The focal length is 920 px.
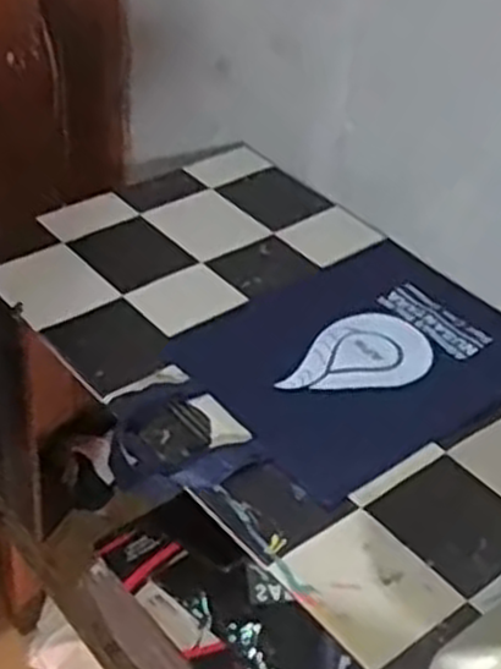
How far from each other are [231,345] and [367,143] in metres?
0.50

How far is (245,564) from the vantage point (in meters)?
1.23

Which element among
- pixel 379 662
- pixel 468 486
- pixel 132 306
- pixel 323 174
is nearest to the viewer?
pixel 379 662

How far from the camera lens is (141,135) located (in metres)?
1.82

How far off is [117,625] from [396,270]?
62.5cm

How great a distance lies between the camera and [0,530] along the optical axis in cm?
149.3

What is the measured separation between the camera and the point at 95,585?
1.30 m

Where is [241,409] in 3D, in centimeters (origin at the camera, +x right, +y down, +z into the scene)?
(-1.1, 8.4, 103.6)

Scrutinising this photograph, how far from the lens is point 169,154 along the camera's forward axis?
1741 millimetres

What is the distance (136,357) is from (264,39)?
719 mm

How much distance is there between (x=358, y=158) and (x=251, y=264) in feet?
1.07

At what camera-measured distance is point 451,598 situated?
2.817 feet

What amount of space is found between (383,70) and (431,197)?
0.20 metres

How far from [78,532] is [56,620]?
8.53 inches

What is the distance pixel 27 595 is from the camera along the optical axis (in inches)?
62.06

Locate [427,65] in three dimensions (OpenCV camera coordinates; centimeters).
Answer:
(24.3, -37.1, 134.2)

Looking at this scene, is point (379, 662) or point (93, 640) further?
point (93, 640)

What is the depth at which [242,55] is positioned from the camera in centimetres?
161.2

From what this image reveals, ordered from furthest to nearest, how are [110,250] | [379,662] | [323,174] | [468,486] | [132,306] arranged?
[323,174] → [110,250] → [132,306] → [468,486] → [379,662]

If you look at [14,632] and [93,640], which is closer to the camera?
[93,640]

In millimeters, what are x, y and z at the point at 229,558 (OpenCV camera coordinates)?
(-29, 303, 1231)

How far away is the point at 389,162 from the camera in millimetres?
1436

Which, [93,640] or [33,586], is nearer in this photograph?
[93,640]
